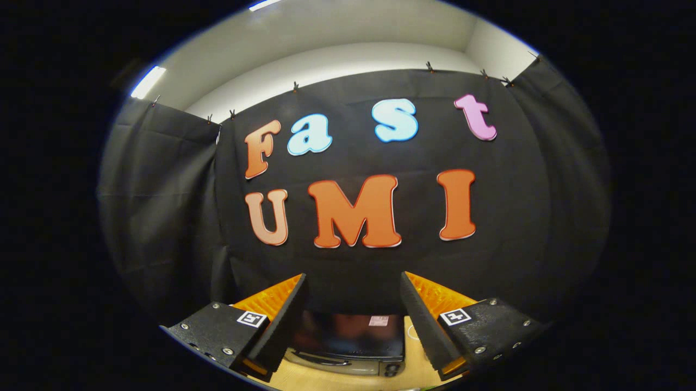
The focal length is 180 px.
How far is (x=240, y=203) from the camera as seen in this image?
0.843 m

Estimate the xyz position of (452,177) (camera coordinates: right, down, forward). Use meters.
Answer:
(0.344, -0.102, 0.549)

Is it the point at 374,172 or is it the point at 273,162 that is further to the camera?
the point at 273,162

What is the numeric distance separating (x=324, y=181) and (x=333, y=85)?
1.861 feet

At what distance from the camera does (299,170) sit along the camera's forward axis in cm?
72.3

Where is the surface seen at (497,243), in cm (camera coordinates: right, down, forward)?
(54.2, 17.4, 48.9)

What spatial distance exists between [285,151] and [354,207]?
44.4 centimetres

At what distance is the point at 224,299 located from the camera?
71.7 centimetres

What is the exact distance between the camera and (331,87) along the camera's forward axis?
2.275ft

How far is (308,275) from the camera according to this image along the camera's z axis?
2.329ft

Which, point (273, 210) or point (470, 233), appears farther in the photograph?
point (273, 210)

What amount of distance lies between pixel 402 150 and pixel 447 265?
20.20 inches

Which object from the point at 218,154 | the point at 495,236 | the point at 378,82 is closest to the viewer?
the point at 495,236

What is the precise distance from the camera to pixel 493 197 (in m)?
0.500

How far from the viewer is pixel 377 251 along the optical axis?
24.61 inches

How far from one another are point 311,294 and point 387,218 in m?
0.532

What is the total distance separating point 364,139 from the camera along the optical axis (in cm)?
64.1
